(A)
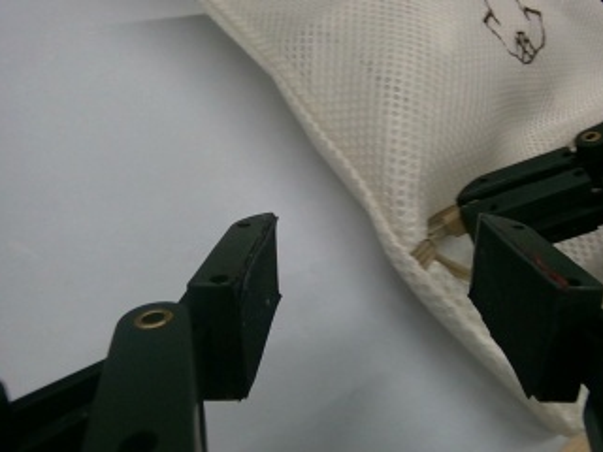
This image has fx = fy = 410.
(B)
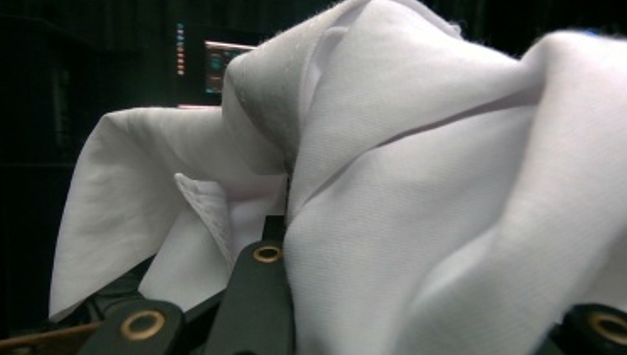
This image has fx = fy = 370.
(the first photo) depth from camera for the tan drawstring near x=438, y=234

14.9 centimetres.

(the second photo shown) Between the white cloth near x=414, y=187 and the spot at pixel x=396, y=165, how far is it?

That's roughly 0.5 centimetres.

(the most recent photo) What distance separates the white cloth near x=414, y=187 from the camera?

It's roughly 6.8 centimetres from the lens.

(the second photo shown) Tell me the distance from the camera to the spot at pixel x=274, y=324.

I'd say 6.5 centimetres.

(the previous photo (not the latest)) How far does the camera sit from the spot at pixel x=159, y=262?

Roughly 16.6 centimetres.

